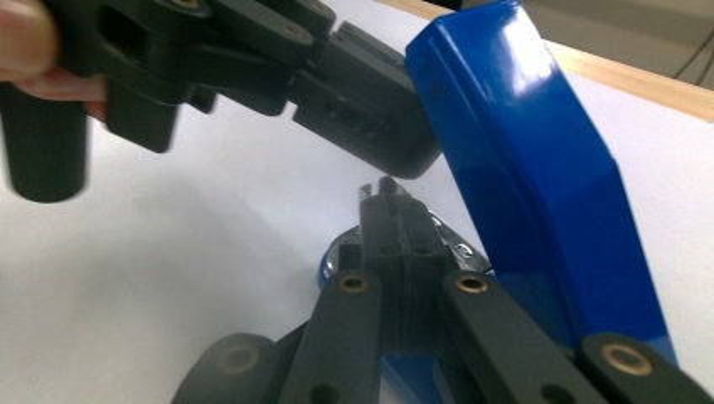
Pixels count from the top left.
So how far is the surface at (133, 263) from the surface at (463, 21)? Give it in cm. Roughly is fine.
16

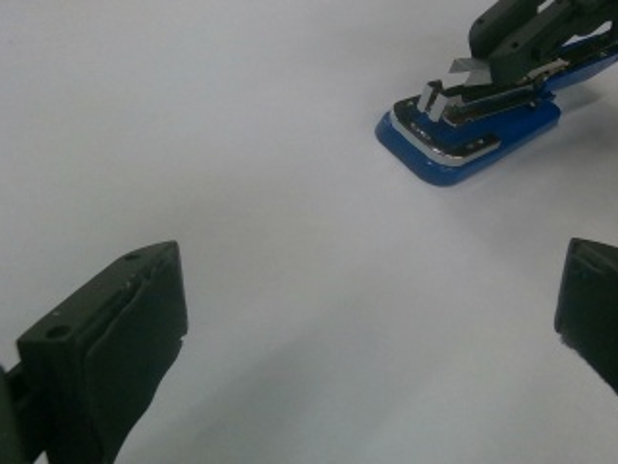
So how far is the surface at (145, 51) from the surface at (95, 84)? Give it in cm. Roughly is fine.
4

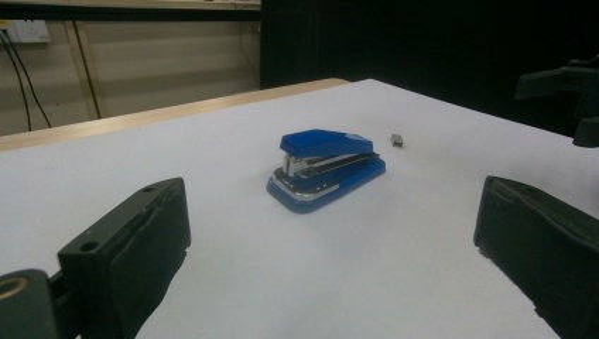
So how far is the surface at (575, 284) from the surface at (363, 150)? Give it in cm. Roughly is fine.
26

